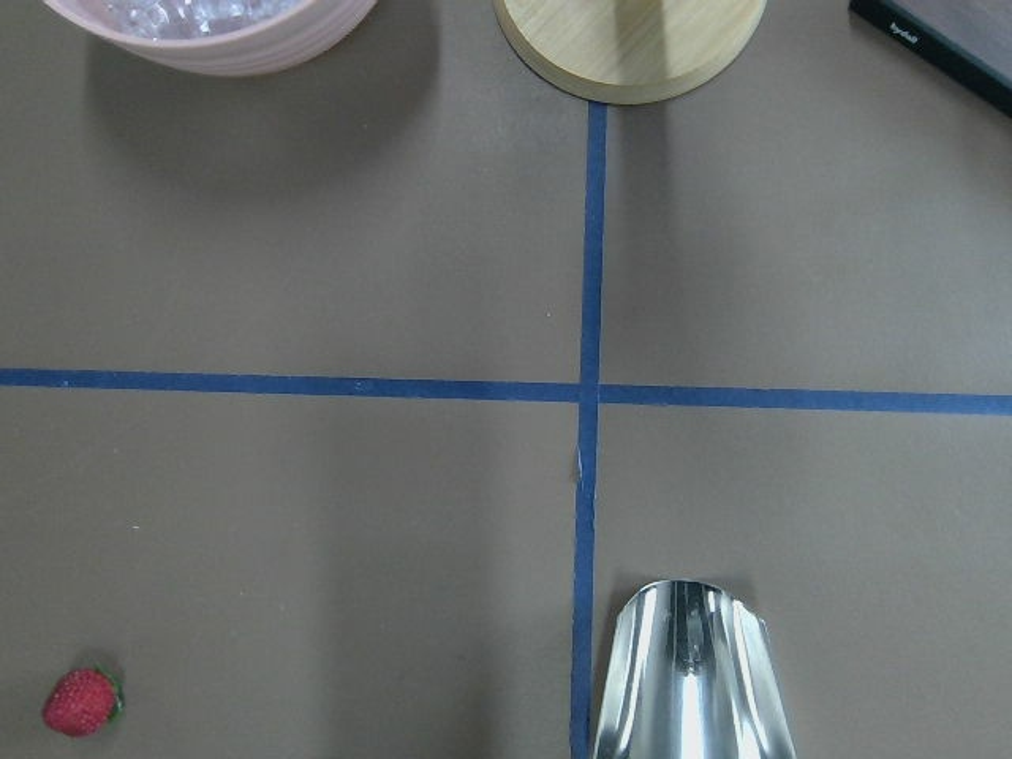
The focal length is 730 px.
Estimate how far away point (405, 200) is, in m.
0.40
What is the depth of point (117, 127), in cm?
41.1
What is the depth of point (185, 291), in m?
0.40
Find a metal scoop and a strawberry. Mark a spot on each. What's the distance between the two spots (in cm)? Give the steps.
Metal scoop: pixel (690, 687), depth ≈ 34.8 cm
Strawberry: pixel (86, 699), depth ≈ 36.5 cm
Offset in the image plane ≈ 29.8 cm
Depth offset = 36.5 - 34.8 = 1.7 cm
Straight-line distance = √(offset in the image plane² + depth offset²) = √(29.8² + 1.7²) = 29.8 cm
